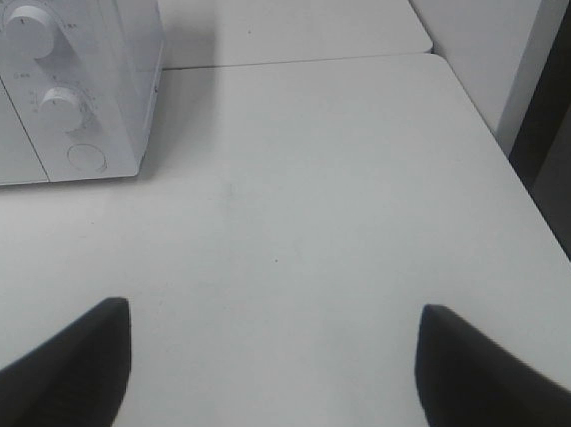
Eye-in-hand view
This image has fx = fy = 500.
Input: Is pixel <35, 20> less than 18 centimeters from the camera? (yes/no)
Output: no
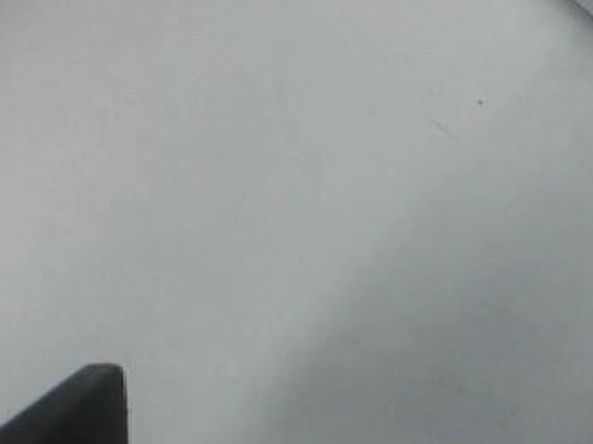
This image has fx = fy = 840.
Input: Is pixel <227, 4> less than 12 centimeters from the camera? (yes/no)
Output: no
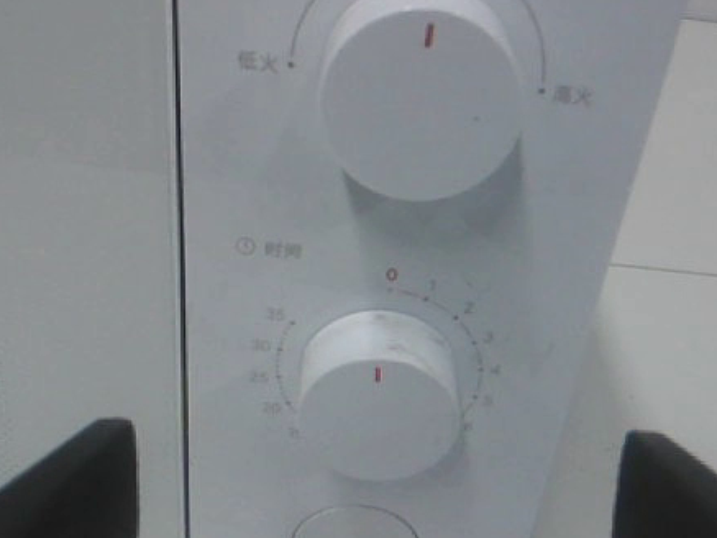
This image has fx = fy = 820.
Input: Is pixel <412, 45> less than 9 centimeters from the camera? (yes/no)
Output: no
